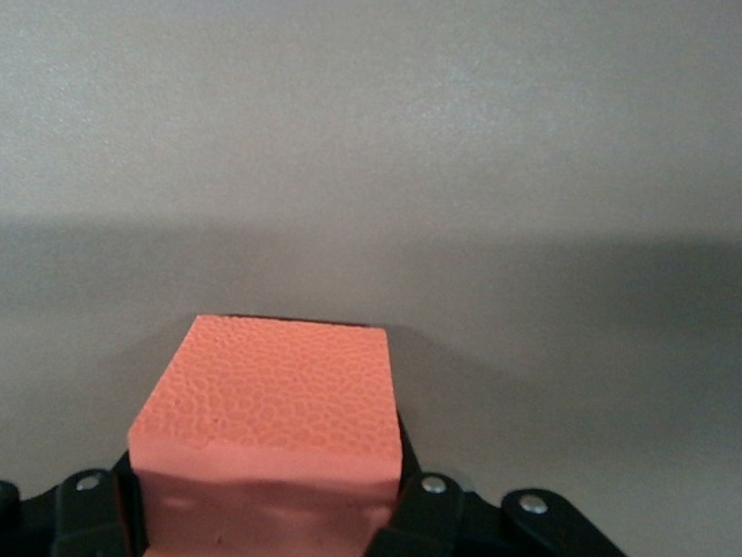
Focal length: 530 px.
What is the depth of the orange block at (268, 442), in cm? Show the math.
True span ~ 6.0 cm
Edges: (129, 442), (399, 442)
Span in pixels = 399 - 129 = 270 px
Distance = focal length * true span / span in pixels = 530 * 6.0 / 270 = 11.8 cm
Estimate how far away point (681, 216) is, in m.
0.17
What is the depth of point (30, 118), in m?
0.17
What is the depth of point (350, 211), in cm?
17.0
